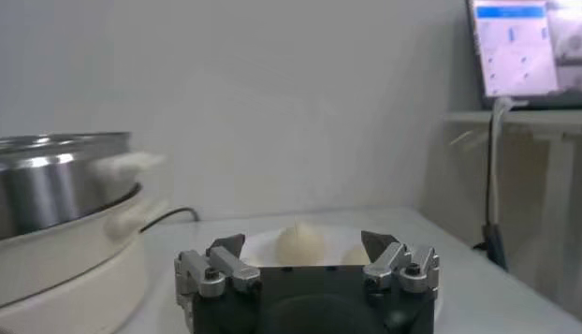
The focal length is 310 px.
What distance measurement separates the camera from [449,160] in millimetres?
763

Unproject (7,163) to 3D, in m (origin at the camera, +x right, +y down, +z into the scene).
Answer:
(-0.244, -0.003, 0.266)

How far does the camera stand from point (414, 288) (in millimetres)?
145

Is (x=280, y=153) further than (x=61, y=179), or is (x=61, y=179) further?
(x=280, y=153)

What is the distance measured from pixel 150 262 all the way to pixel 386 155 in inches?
21.55

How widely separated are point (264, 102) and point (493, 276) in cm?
51.9

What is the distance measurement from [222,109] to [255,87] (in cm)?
8.5

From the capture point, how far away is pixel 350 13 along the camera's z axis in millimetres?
662

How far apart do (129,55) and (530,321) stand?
772 mm

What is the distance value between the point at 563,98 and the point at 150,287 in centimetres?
94.2

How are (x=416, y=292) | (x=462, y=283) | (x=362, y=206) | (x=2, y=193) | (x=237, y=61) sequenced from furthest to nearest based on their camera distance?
(x=362, y=206), (x=237, y=61), (x=462, y=283), (x=2, y=193), (x=416, y=292)

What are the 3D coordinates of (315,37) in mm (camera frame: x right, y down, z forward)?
(53, -274, 659)

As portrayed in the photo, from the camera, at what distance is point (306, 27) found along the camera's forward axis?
653 millimetres

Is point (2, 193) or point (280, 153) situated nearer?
point (2, 193)

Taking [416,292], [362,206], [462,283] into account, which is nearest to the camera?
[416,292]

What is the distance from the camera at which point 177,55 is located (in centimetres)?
62.4

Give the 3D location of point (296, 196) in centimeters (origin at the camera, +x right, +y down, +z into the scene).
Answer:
(1.2, 6.9, 71.5)

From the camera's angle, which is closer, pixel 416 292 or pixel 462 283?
pixel 416 292

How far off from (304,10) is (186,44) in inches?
9.91

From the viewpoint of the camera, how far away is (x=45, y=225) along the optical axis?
28.0 centimetres

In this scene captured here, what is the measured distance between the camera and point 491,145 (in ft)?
1.762

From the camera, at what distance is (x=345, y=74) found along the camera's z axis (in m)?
0.682

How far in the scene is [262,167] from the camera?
68.9 centimetres
